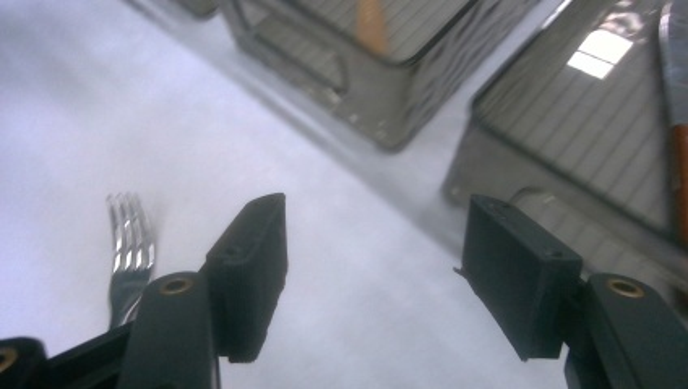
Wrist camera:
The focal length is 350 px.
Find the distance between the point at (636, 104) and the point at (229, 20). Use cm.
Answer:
Approximately 25.6 centimetres.
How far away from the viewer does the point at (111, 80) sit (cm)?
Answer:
Approximately 25.4 centimetres.
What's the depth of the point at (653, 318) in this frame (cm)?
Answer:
Approximately 5.6 centimetres.
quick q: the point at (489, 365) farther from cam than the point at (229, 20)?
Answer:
No.
